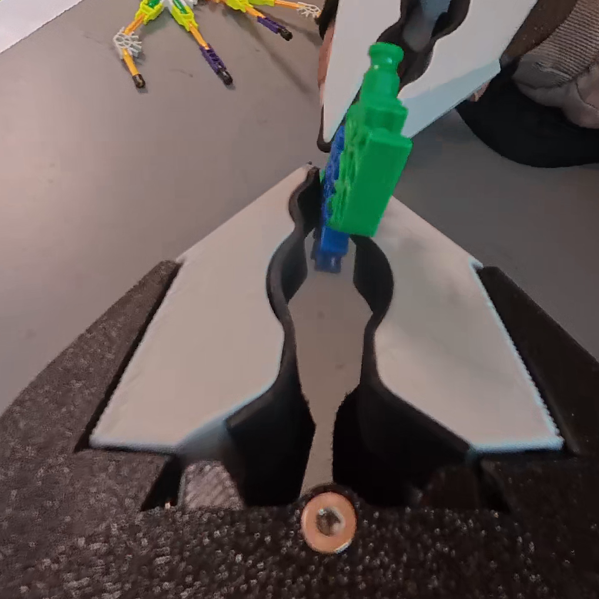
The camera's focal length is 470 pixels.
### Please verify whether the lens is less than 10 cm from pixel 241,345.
yes

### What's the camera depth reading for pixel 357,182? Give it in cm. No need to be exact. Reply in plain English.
Pixel 357,182 sits about 8 cm away.

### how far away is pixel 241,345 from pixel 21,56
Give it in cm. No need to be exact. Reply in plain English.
About 24 cm apart.

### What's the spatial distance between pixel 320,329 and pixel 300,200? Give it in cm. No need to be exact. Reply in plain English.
The distance is about 10 cm.

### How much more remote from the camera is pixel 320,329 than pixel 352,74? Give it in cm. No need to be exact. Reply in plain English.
It's 6 cm deeper.

